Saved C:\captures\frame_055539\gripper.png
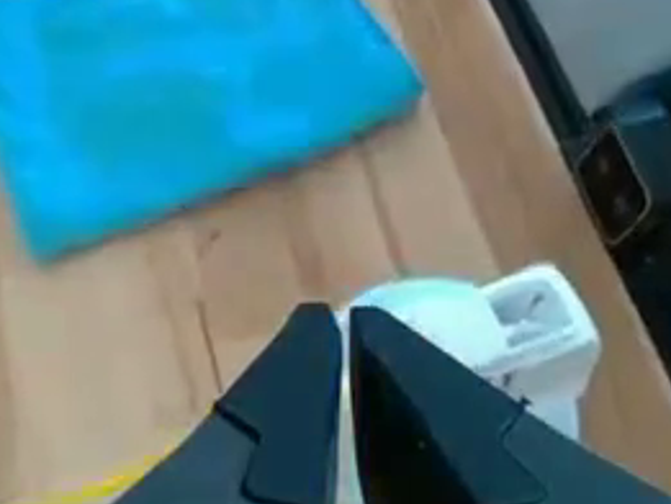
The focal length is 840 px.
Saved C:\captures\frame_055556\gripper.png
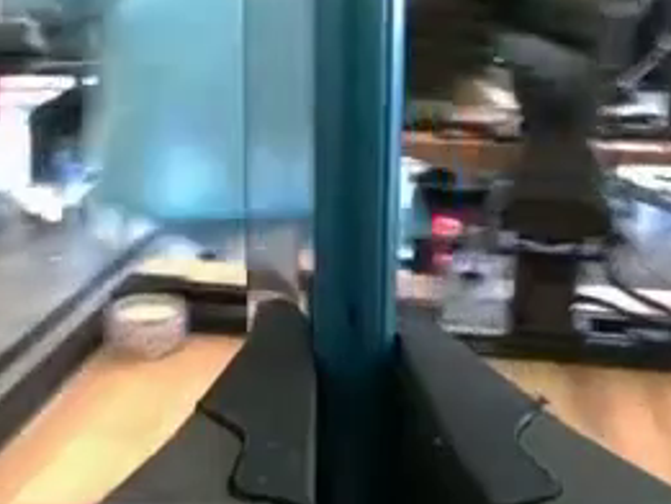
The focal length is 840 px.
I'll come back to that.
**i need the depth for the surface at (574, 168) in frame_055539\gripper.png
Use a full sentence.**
In camera coordinates, the surface at (574, 168) in frame_055539\gripper.png has a depth of 39.4 cm.

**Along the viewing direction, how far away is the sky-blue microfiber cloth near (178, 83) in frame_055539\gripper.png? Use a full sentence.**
In camera coordinates, the sky-blue microfiber cloth near (178, 83) in frame_055539\gripper.png has a depth of 41.2 cm.

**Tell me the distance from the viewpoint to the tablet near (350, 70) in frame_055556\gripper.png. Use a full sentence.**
From the look of it, the tablet near (350, 70) in frame_055556\gripper.png is 8.2 cm from the camera.

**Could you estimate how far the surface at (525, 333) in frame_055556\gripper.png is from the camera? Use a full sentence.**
The image puts the surface at (525, 333) in frame_055556\gripper.png at a depth of 69.5 cm.

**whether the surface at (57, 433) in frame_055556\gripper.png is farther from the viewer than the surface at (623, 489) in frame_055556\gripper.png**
Yes.

